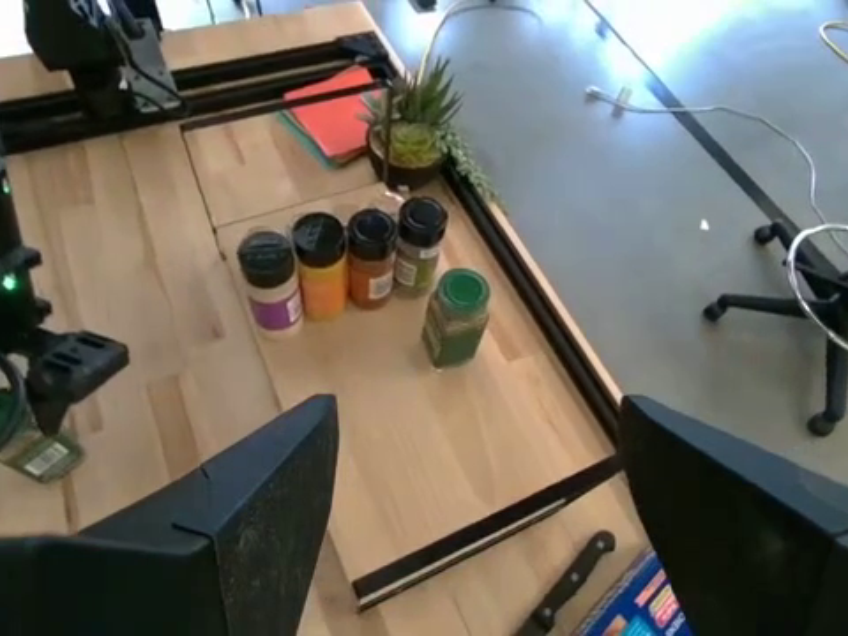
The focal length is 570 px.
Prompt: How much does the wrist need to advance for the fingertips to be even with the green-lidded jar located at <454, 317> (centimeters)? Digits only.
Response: 34.8

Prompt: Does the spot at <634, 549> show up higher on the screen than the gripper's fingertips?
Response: Nope.

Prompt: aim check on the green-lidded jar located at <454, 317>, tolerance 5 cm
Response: Nope.

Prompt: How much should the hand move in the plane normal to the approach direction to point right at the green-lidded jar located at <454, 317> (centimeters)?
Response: right 1.1 and down 10.9

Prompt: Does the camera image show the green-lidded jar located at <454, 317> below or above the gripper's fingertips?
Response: Above.

